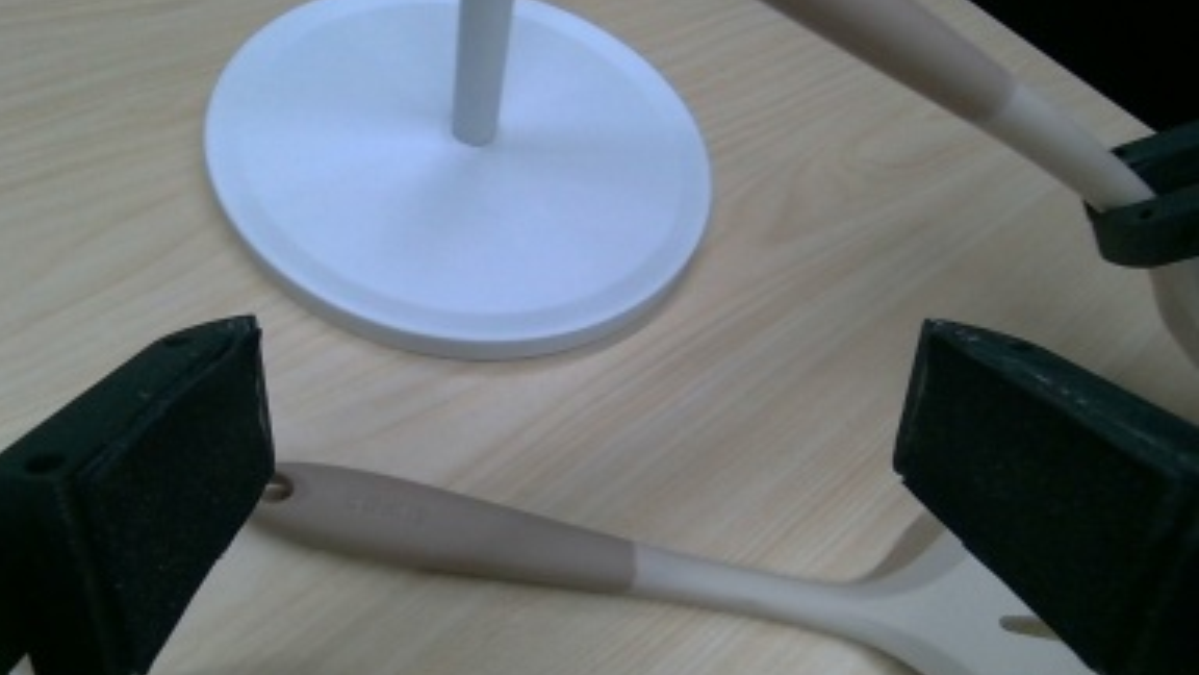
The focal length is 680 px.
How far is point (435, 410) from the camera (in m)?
0.228
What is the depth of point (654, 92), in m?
0.322
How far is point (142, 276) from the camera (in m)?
0.234
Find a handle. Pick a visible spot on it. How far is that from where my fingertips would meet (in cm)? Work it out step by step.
Where the fingertips would meet: pixel (597, 356), depth ≈ 11.2 cm
Handle: pixel (388, 520), depth ≈ 19.2 cm
Forward = object depth - fingertip depth = 19.2 - 11.2 = 8.0 cm
Right of the fingertips ≈ -5.2 cm
Down from the fingertips ≈ 4.8 cm
Total distance = √(forward² + right² + down²) = √(8.0² + (-5.2)² + 4.8²) = 10.7 cm
